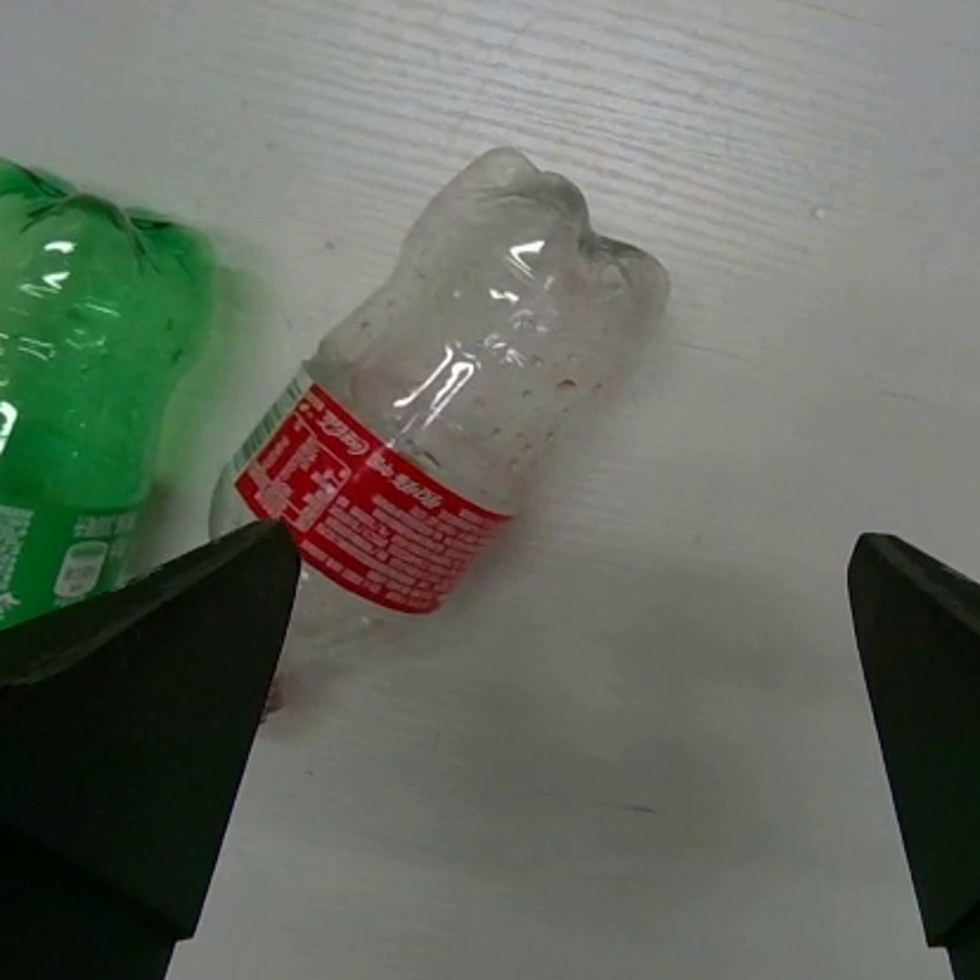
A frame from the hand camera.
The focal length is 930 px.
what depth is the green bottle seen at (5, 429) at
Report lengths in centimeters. 20.5 cm
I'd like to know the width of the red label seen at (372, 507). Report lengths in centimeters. 3.0 cm
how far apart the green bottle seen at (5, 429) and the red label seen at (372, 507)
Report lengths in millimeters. 86 mm
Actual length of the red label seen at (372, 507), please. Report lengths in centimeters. 5.2 cm
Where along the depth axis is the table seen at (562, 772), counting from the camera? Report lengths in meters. 0.267 m
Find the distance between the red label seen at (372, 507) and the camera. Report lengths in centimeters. 19.8 cm
